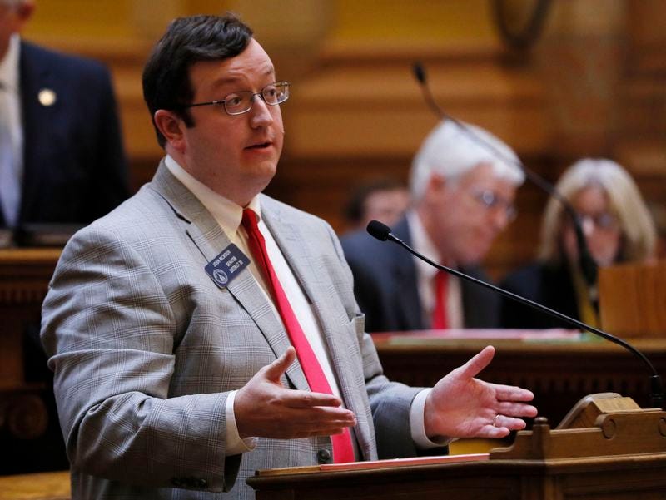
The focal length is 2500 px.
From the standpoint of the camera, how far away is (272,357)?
4711mm

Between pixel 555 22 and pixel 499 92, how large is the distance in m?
0.68

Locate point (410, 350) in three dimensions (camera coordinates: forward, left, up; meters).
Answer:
(7.16, -0.22, -0.29)

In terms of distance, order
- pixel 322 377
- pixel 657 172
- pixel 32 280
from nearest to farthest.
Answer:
pixel 322 377
pixel 32 280
pixel 657 172

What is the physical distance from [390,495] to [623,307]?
12.3 feet

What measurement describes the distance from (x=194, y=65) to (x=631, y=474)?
4.31 ft

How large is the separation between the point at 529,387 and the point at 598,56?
21.2 feet

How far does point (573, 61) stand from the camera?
1375cm

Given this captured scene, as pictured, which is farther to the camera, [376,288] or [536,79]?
[536,79]

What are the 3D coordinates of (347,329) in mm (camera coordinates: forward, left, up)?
(5195, -30, -164)

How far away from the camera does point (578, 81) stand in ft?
45.0

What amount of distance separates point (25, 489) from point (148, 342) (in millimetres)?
1403

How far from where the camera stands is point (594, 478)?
4066 millimetres

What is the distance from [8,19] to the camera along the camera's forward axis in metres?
7.45

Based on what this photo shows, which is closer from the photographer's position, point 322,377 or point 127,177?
point 322,377

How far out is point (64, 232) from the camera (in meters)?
6.88

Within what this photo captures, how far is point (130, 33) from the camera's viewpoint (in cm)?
1362

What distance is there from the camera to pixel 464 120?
46.6 ft

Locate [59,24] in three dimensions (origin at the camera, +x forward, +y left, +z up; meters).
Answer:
(13.60, 1.49, 1.23)

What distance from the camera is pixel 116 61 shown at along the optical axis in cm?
1350

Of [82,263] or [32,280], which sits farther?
[32,280]

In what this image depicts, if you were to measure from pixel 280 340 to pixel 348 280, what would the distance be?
0.74m

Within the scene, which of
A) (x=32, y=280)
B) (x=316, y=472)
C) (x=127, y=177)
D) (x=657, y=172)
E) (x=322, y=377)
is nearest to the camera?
(x=316, y=472)
